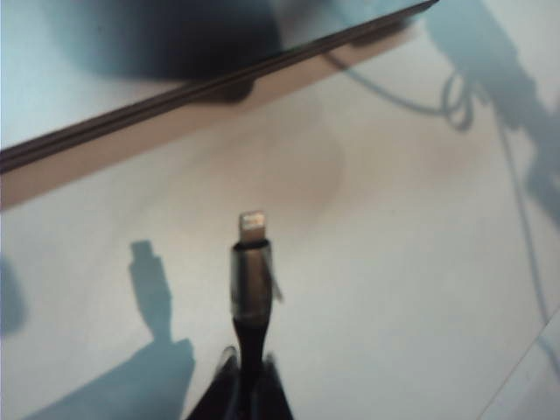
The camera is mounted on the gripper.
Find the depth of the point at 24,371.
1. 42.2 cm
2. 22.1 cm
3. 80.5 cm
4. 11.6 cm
4
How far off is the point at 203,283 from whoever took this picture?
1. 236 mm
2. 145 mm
2
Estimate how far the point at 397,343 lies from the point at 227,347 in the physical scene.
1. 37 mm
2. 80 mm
2
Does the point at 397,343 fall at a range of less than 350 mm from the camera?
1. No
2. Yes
2
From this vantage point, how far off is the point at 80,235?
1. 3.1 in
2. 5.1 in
2
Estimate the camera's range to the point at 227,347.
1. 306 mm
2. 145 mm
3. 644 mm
2
